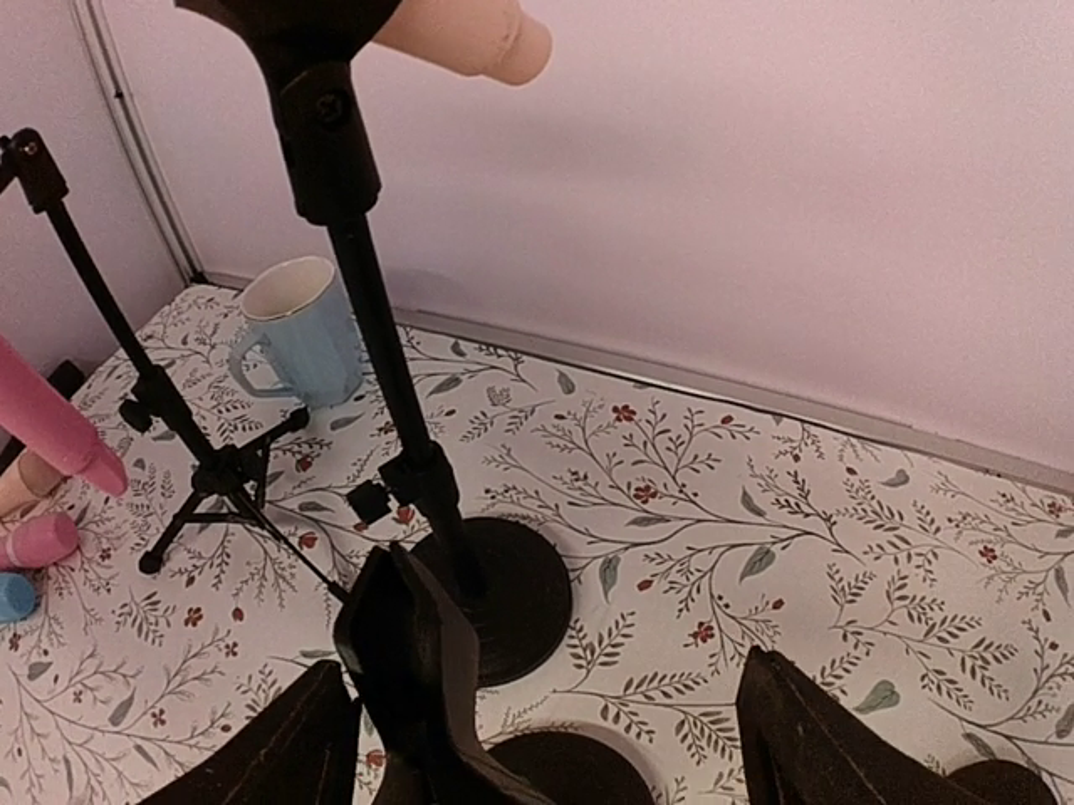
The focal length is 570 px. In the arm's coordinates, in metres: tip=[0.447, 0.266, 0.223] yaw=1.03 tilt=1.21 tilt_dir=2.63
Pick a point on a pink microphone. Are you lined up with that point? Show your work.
Pink microphone: at (39, 418)
Spot straight below the gripper: (581, 789)
Gap right in the image: about -0.241 m
Gap up in the image: about 0.110 m
Image right, in the arm's axes = (cos(yaw), sin(yaw)) = (cos(1.03), sin(1.03)) = (0.515, 0.857)
Image up, in the arm's axes = (-sin(yaw), cos(yaw)) = (-0.857, 0.515)
Move = gap right * image right + gap up * image up = -0.241 * (0.515, 0.857) + 0.110 * (-0.857, 0.515) = (-0.218, -0.150) m
Target = tip + move = (0.447, 0.266) + (-0.218, -0.150) = (0.229, 0.116) m
Distance to move = sqrt((-0.218)^2 + (-0.150)^2) = 0.265 m
Lined up (within 0.02 m)? 0.265 >= 0.02, so no
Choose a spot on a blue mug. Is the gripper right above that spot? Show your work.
Blue mug: at (292, 344)
Spot straight below the gripper: (581, 789)
Gap right in the image: about -0.194 m
Gap up in the image: about 0.282 m
Image right, in the arm's axes = (cos(yaw), sin(yaw)) = (cos(1.03), sin(1.03)) = (0.515, 0.857)
Image up, in the arm's axes = (-sin(yaw), cos(yaw)) = (-0.857, 0.515)
Move = gap right * image right + gap up * image up = -0.194 * (0.515, 0.857) + 0.282 * (-0.857, 0.515) = (-0.342, -0.021) m
Target = tip + move = (0.447, 0.266) + (-0.342, -0.021) = (0.105, 0.245) m
Distance to move = sqrt((-0.342)^2 + (-0.021)^2) = 0.343 m
Lined up (within 0.02 m)? 0.343 >= 0.02, so no
